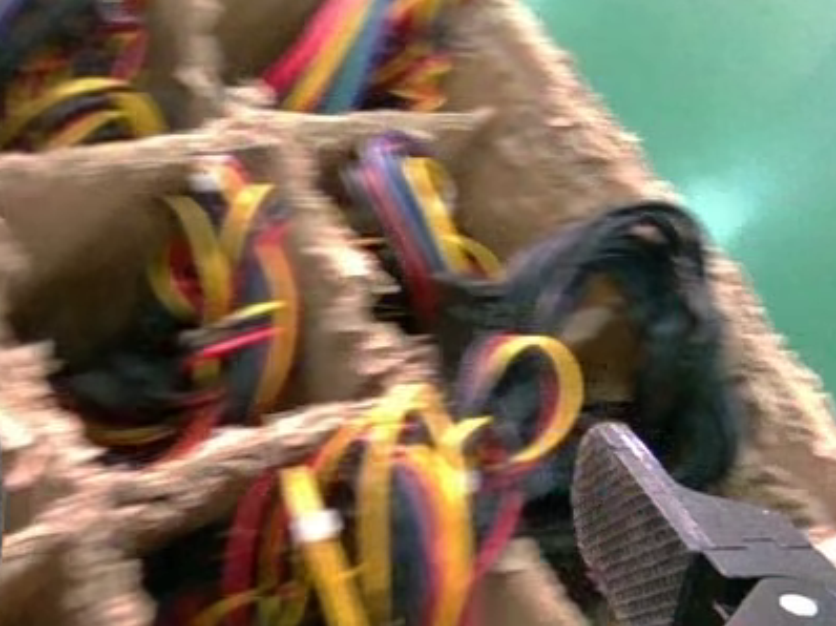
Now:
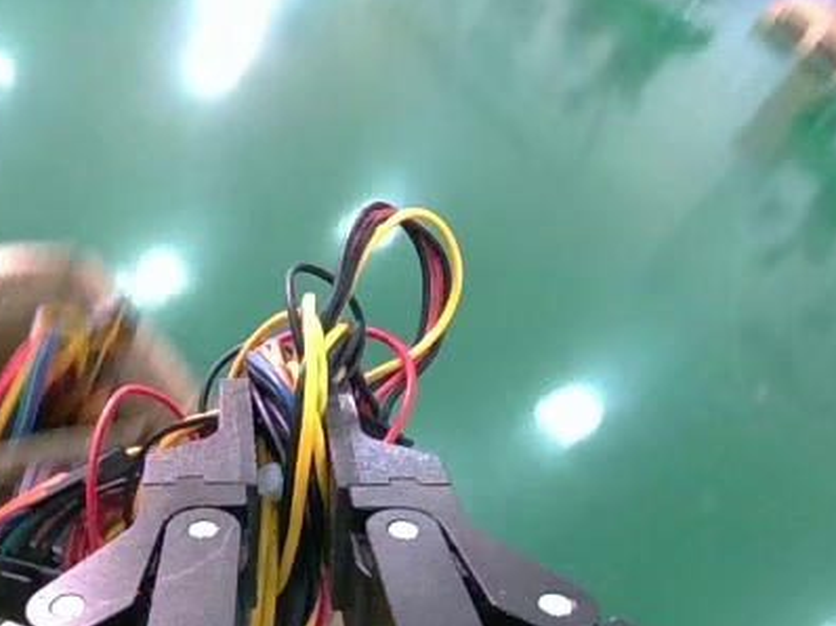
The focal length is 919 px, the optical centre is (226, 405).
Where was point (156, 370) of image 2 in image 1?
[517, 45]
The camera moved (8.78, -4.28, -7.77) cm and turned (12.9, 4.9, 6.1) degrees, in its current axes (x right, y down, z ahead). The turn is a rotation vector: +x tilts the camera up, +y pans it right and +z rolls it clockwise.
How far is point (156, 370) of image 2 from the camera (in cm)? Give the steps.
In image 1: (517, 45)
Lens distortion: small
With the camera's turn undone = (517, 45) rotated by (-12.9, -4.9, -6.1) degrees = (392, 250)
Parallax in x = 392 - 156 = 236 px
Pixels from centre = 392 - 226 = 166 px
Depth = (focal length * move right - pixels from centre * move ahead) / parallax = (919 * 8.78 - 166 * (-7.77)) / 236 = (8068.82 - (-1289.82)) / 236 = 9358.64 / 236 = 39.7 cm
